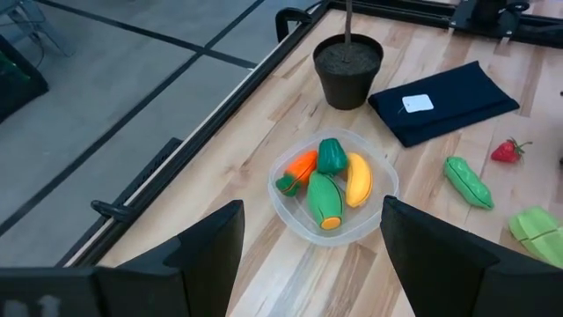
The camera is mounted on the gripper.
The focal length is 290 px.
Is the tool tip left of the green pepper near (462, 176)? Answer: Yes.
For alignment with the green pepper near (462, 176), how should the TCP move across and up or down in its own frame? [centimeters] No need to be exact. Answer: Right 25 centimeters / down 11 centimeters.
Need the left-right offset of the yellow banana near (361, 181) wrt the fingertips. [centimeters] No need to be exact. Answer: Right 10 centimeters.
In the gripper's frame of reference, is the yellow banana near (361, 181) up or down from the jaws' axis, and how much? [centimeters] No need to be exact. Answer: Down 12 centimeters.
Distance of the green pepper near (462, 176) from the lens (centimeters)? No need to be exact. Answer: 42 centimeters.
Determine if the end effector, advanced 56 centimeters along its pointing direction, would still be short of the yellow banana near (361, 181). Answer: No.
